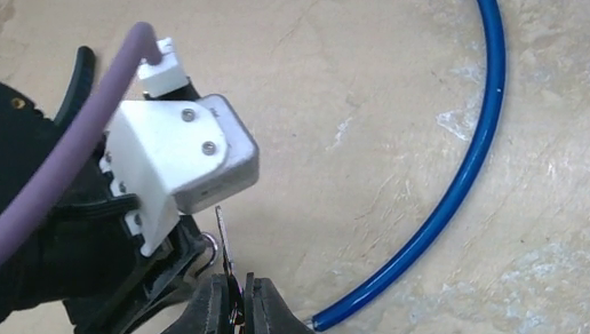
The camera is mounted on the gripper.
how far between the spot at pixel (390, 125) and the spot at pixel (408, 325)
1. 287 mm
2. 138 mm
2
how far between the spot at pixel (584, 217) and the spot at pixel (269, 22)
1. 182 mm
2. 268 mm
2
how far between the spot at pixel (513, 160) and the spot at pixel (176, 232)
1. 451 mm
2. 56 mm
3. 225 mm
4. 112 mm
3
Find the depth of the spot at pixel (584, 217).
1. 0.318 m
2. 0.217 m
1
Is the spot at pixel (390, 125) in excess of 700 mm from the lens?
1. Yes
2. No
2
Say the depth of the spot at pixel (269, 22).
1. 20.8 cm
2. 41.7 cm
2
